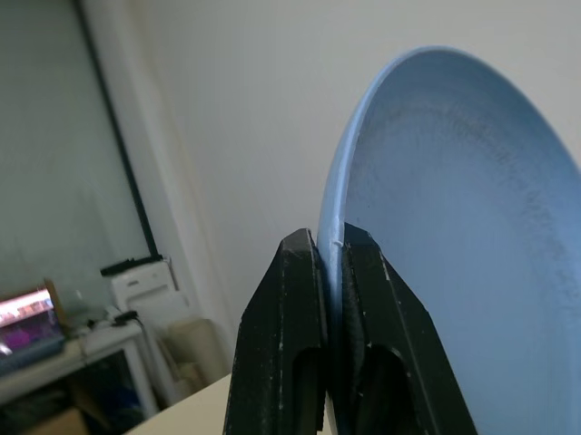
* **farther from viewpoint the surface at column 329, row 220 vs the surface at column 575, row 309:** surface at column 575, row 309
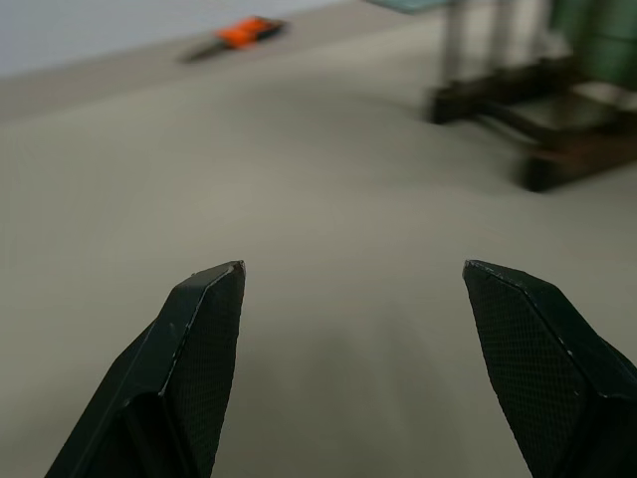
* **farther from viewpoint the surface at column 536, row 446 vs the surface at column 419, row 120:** surface at column 419, row 120
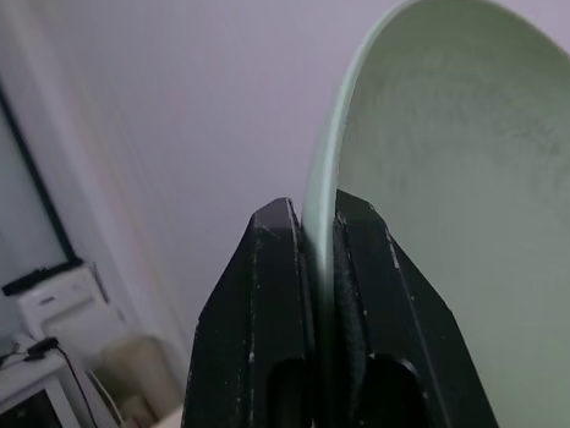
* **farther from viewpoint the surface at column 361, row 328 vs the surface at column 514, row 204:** surface at column 514, row 204
